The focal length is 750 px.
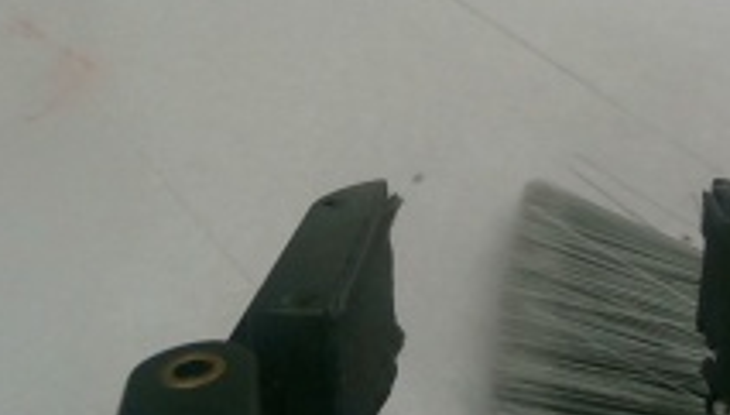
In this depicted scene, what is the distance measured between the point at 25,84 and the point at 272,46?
74mm

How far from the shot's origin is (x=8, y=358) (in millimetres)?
183

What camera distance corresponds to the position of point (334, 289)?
0.075 metres

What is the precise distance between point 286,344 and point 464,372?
8.6 cm

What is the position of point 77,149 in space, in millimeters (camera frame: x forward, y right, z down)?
(213, -75, -16)

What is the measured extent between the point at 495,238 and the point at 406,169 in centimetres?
3.0

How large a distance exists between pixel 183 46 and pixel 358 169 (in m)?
0.074

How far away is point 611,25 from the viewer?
0.622 ft

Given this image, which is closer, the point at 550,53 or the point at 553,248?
the point at 553,248

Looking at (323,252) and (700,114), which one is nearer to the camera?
(323,252)

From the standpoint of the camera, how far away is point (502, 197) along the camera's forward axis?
17.1 cm

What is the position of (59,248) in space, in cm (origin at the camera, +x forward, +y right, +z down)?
(19.6, -7.3, 1.0)

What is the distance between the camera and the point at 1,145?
0.725 feet

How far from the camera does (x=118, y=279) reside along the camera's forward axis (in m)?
0.187

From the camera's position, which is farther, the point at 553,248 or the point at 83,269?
the point at 83,269

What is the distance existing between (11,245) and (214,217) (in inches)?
2.06

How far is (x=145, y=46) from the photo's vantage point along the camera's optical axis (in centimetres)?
22.9

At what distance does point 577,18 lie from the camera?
19.4 centimetres

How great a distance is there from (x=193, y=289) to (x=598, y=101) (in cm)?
10.6

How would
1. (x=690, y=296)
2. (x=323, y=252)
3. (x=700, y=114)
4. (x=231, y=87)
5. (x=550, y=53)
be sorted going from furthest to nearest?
1. (x=231, y=87)
2. (x=550, y=53)
3. (x=700, y=114)
4. (x=690, y=296)
5. (x=323, y=252)

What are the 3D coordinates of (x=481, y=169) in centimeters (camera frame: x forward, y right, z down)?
(17.6, 2.8, -0.9)

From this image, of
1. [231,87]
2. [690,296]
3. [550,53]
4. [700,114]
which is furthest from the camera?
[231,87]

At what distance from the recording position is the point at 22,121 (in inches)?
8.83
